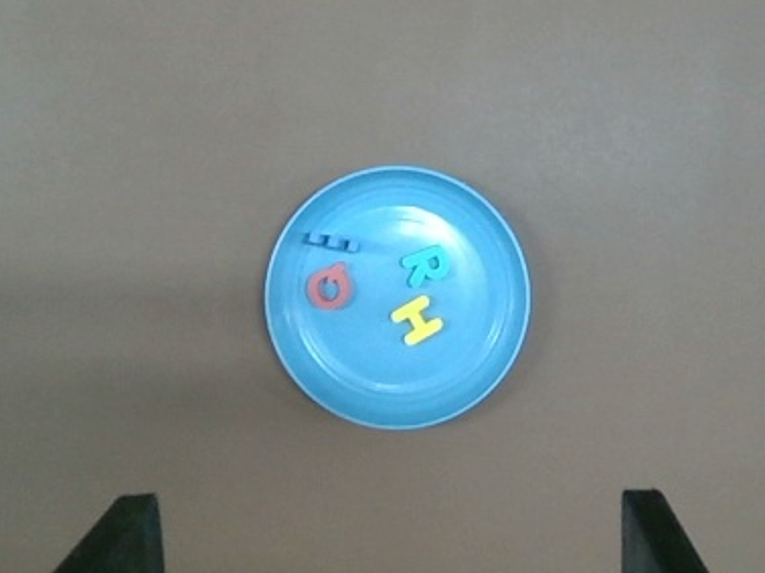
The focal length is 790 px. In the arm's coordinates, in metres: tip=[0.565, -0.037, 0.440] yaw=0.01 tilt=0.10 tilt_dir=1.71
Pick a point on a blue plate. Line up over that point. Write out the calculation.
Blue plate: pixel (397, 284)
Going straight down, the gripper lands at: (434, 287)
Gap right in the image ≈ -0.028 m
Gap up in the image ≈ 0.002 m
Image right, in the arm's axes = (cos(yaw), sin(yaw)) = (cos(0.01), sin(0.01)) = (1.000, 0.010)
Image up, in the arm's axes = (-sin(yaw), cos(yaw)) = (-0.010, 1.000)
Move = gap right × image right + gap up × image up = -0.028 × (1.000, 0.010) + 0.002 × (-0.010, 1.000) = (-0.028, 0.002) m
Goal = tip + move = (0.565, -0.037) + (-0.028, 0.002) = (0.537, -0.035) m
Length of the move = √((-0.028)² + 0.002²) = 0.028 m
Lined up before moving (within 0.02 m)? 0.028 ≥ 0.02, so no
